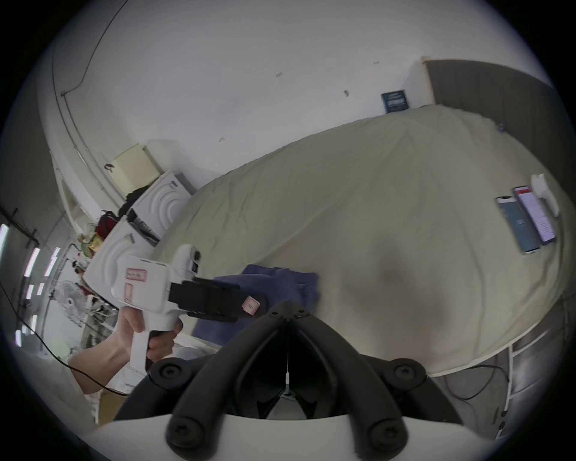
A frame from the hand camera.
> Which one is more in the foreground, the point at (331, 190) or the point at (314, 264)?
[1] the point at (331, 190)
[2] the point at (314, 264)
2
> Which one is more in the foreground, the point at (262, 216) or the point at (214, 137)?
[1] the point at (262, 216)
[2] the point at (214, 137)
1
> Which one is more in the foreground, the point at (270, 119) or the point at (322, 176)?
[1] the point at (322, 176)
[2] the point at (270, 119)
1
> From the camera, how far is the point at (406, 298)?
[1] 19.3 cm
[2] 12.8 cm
1
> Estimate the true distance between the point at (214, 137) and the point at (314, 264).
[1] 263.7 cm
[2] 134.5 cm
2
